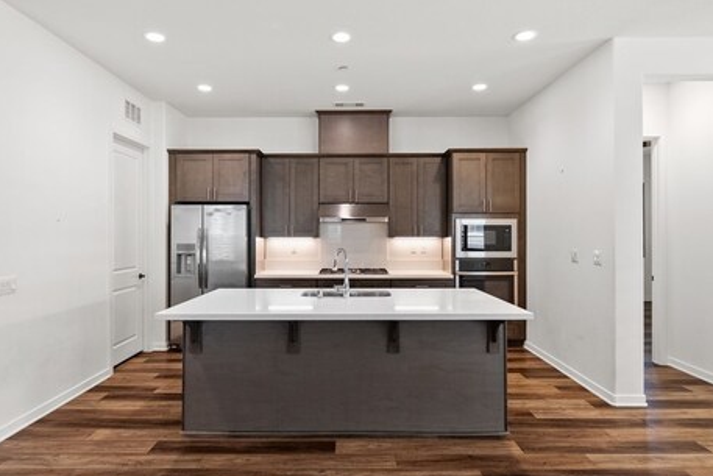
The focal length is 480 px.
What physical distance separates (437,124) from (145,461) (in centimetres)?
533

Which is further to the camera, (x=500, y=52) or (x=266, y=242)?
(x=266, y=242)

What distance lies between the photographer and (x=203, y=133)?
655 centimetres

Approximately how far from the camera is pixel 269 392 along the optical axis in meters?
3.37

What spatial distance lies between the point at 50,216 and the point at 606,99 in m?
4.63

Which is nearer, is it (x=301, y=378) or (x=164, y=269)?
(x=301, y=378)

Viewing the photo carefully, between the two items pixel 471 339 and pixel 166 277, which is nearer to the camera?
pixel 471 339

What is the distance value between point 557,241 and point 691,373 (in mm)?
1803

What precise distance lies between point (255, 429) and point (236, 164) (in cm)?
356

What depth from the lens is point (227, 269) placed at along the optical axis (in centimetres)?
577

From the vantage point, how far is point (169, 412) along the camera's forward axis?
12.4ft

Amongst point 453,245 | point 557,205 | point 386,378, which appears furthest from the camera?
point 453,245

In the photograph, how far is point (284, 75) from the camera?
4.83 meters

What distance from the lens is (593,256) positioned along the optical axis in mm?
4295

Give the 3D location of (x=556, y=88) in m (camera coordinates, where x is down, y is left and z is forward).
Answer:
(-1.59, -2.11, 5.12)

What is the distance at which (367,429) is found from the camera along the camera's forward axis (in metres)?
3.36

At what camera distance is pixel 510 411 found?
3.87m

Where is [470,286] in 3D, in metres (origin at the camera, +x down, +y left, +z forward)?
(0.60, -1.41, 6.01)

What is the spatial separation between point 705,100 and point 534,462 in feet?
12.9

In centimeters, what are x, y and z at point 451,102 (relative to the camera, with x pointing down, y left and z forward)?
(-168, -117, 595)

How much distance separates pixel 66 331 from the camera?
3956mm

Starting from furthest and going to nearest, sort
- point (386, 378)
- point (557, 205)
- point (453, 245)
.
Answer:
1. point (453, 245)
2. point (557, 205)
3. point (386, 378)

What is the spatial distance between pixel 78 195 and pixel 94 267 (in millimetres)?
682
